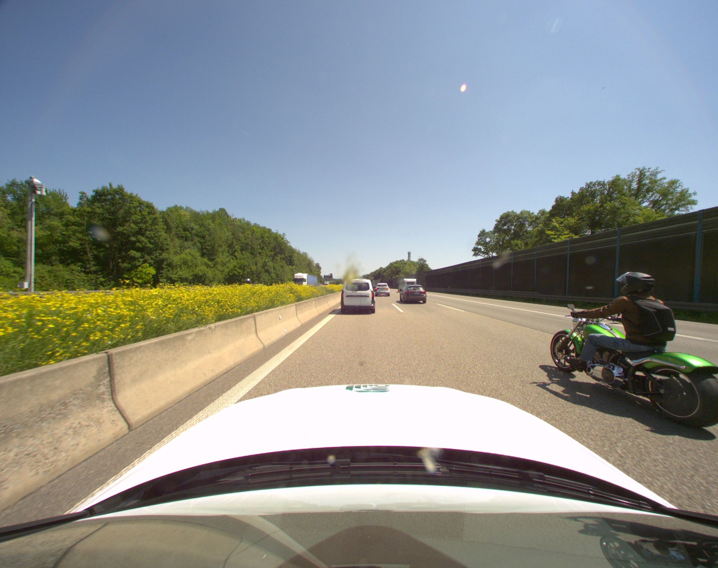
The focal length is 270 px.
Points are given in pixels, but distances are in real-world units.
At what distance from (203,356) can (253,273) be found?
215 ft

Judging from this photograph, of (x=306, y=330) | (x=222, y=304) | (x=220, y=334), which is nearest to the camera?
(x=220, y=334)

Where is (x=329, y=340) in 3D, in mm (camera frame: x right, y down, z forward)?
(-929, 1539, 7277)

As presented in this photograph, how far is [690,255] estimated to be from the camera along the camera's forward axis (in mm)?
12762

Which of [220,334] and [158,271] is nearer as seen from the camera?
[220,334]

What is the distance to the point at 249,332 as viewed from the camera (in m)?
5.93

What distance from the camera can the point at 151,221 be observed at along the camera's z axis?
31.1 m

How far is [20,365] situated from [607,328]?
6.67 m

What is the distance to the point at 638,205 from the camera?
41248mm

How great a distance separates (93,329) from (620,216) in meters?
57.8

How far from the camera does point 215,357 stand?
4.60m

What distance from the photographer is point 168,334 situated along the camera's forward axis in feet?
12.3

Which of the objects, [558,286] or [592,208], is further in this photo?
[592,208]

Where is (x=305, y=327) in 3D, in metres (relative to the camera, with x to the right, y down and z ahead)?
(-2.02, 1.55, 9.30)

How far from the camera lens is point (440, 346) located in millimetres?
6400

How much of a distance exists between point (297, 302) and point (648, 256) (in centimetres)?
1877

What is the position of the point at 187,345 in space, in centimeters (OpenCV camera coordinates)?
(-261, 91, 396)

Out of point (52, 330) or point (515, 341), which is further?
point (515, 341)

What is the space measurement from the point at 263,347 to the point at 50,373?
4.12m

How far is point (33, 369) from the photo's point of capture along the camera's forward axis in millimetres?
2253

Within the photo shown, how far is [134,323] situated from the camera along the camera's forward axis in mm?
3606

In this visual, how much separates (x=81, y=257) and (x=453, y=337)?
3943 cm

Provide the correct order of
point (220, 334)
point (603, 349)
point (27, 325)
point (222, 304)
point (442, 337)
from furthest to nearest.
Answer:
point (442, 337), point (222, 304), point (220, 334), point (603, 349), point (27, 325)
